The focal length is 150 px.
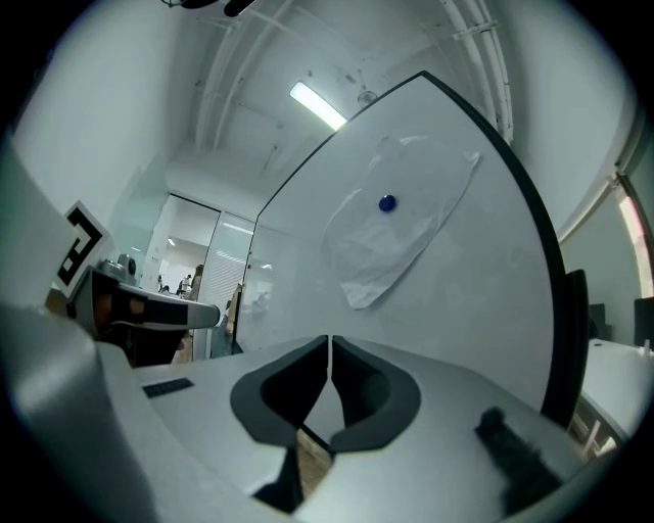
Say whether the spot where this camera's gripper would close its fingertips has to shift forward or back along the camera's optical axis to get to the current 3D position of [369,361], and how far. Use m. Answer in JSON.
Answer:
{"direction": "back", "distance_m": 0.037}

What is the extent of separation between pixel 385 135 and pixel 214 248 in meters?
2.500

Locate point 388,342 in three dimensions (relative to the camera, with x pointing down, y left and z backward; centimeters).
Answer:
(10.9, -7.8, -18.3)

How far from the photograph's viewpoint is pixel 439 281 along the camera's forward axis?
157mm

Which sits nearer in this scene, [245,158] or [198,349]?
[198,349]

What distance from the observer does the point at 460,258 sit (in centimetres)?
14.4

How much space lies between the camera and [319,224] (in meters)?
0.380

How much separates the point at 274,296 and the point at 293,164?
283.5 cm

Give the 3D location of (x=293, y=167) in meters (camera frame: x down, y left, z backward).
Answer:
(-1.759, 0.670, -2.579)

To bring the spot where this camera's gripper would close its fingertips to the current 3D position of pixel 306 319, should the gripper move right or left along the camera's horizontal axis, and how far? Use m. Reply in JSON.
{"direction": "left", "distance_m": 0.046}

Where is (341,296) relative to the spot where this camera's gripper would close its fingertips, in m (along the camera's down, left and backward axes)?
(0.010, -0.028, -0.160)

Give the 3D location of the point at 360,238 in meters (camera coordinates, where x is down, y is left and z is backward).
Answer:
(-0.040, -0.054, -0.266)

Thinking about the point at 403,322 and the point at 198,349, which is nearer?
the point at 403,322

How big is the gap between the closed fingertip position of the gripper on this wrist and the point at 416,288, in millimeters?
136

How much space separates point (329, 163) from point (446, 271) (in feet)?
1.427

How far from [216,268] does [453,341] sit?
2561 millimetres

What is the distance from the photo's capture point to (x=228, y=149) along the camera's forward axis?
207.2 cm

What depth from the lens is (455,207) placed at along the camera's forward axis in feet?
0.515

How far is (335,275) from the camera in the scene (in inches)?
11.44

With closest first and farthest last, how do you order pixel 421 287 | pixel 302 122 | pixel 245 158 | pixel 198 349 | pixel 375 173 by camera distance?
pixel 421 287 → pixel 375 173 → pixel 198 349 → pixel 302 122 → pixel 245 158

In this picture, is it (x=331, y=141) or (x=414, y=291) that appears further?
(x=331, y=141)

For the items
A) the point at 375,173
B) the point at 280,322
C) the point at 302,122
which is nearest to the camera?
the point at 375,173

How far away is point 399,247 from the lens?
207 millimetres

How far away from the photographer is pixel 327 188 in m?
0.395

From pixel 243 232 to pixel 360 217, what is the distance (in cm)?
247.7

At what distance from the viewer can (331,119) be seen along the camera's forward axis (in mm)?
1249

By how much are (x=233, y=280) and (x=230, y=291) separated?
0.174 metres
